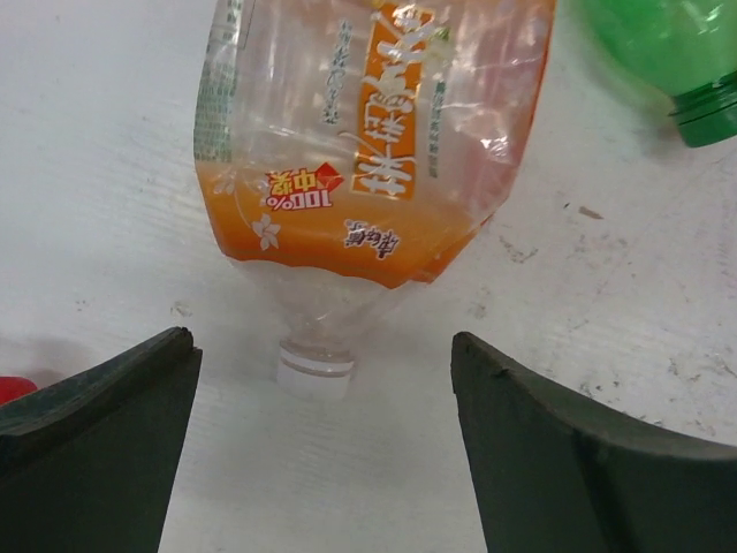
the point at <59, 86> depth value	0.197 metres.
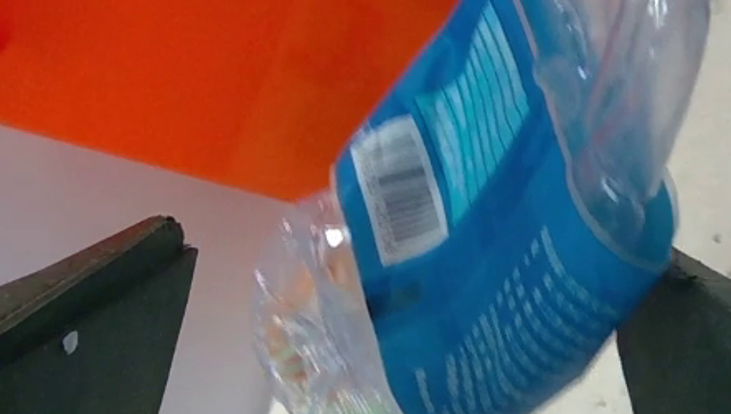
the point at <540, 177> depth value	0.103 metres.
